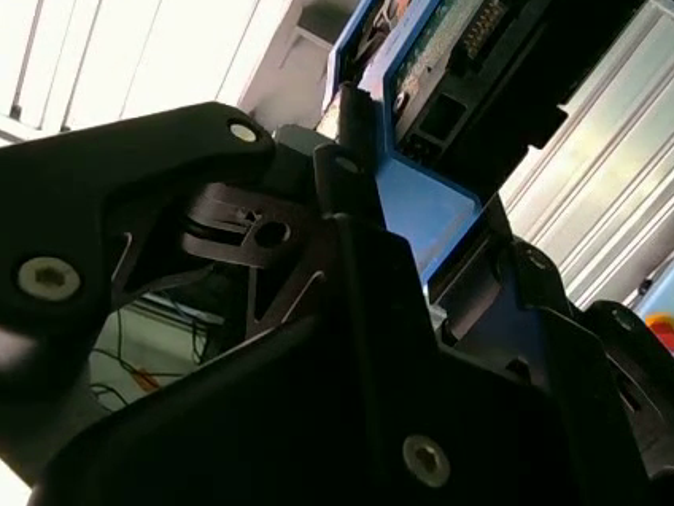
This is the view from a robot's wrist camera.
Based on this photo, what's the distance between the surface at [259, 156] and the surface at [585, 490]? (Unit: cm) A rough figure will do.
7 cm

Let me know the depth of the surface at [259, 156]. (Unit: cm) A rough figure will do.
11 cm

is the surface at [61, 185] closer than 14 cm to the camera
yes

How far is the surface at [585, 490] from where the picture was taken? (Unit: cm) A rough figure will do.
8 cm

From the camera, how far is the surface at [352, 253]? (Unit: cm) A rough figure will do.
9 cm

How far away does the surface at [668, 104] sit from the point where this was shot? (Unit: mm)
464 mm

